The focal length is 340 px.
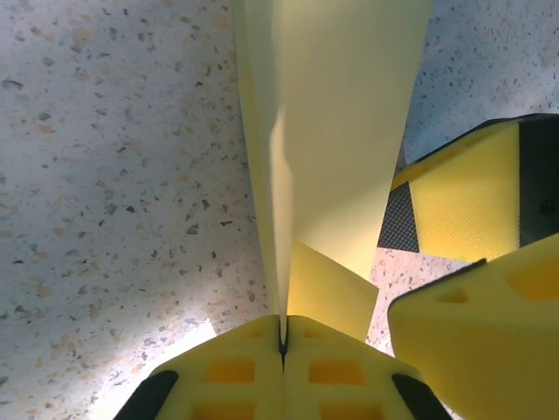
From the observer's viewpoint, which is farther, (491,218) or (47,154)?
(491,218)

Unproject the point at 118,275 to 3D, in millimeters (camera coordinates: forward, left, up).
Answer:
(109, 52, -21)

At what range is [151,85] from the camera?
10.8 centimetres

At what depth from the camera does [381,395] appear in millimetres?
56

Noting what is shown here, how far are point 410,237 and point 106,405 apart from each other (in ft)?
0.405

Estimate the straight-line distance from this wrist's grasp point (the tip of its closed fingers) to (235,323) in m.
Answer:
0.040

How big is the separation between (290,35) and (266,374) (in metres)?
0.108

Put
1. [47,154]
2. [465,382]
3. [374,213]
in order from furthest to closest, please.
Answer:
[374,213] → [47,154] → [465,382]

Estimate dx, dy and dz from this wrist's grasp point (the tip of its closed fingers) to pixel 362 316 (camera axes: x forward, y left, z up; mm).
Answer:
(24, -27, -2)

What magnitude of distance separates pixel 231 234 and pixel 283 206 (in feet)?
0.070

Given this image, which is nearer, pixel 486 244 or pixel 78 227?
pixel 78 227

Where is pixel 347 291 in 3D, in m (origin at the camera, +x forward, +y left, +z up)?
(0.119, -0.024, -0.029)

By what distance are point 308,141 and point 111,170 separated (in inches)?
2.68

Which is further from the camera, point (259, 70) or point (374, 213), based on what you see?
point (374, 213)

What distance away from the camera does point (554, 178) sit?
12.0 centimetres

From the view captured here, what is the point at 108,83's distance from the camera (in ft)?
0.338

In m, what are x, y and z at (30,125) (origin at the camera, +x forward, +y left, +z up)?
(0.096, 0.071, 0.024)

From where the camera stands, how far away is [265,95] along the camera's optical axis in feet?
0.388

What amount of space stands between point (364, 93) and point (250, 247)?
0.247 feet

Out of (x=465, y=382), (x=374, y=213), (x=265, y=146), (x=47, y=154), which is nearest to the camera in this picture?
(x=465, y=382)

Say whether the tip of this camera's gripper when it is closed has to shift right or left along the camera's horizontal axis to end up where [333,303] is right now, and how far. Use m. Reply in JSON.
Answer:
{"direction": "right", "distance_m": 0.018}

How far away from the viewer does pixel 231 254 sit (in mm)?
125

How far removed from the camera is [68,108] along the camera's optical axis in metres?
0.099

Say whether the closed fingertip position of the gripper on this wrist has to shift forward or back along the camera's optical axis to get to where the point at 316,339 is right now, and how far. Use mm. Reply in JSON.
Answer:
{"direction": "back", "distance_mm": 18}

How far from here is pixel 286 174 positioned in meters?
0.125

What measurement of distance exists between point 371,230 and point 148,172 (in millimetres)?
89

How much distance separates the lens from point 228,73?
11.8 cm
